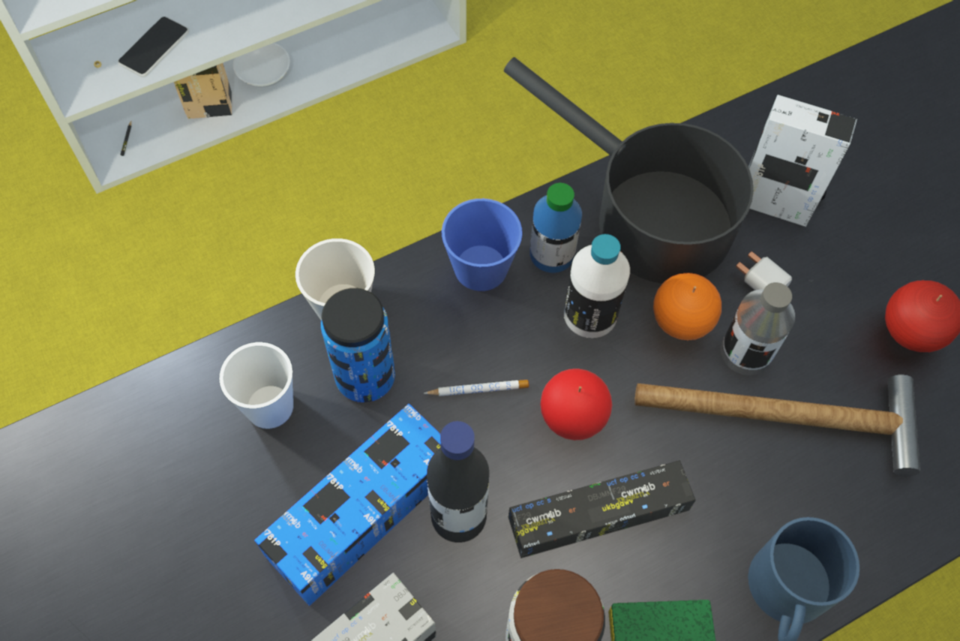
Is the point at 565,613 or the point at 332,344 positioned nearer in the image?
the point at 565,613

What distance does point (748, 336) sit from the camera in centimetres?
112.6

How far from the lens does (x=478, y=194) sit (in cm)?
225.2

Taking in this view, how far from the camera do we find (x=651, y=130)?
1243 millimetres

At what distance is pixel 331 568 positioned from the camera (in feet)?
3.406

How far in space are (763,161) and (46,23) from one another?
51.19 inches

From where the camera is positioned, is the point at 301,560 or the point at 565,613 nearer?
the point at 565,613

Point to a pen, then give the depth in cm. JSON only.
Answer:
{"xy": [479, 388], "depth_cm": 117.4}

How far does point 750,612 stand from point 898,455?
0.789 feet

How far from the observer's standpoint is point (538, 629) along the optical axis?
94.3cm

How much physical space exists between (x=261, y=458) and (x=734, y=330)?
1.769 ft

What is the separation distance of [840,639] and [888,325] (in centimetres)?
85.8

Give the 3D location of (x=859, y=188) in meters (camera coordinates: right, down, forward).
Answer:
(0.480, -0.168, 1.318)

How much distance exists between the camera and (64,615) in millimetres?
1062

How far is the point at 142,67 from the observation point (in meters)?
2.075

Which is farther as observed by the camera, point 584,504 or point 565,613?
point 584,504

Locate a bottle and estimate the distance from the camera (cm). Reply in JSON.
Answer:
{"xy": [758, 329], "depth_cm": 110.9}

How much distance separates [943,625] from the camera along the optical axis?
1842mm

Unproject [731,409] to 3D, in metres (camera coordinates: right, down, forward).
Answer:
(0.278, 0.098, 1.152)
